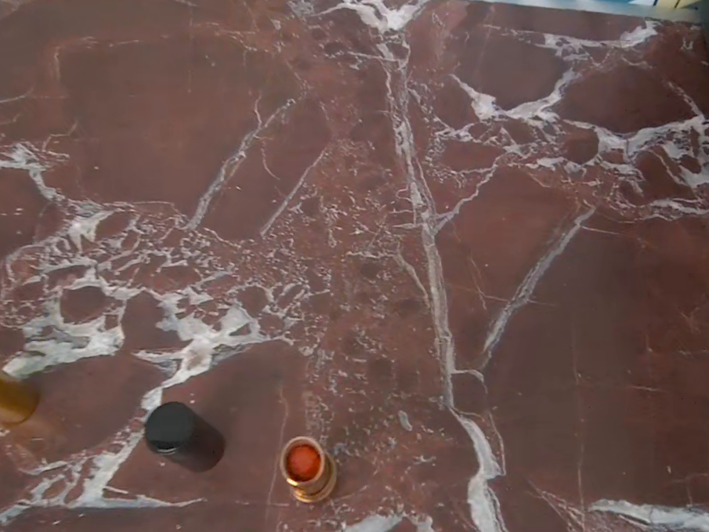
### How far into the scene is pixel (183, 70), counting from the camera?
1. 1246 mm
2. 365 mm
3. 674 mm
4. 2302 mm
2

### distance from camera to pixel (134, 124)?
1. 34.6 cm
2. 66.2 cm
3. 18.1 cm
1

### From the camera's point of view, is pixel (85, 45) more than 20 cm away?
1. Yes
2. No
1

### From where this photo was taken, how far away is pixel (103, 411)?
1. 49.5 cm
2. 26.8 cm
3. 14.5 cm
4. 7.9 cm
2

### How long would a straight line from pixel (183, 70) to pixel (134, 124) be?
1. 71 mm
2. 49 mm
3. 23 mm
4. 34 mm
2

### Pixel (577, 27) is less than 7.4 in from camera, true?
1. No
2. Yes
1

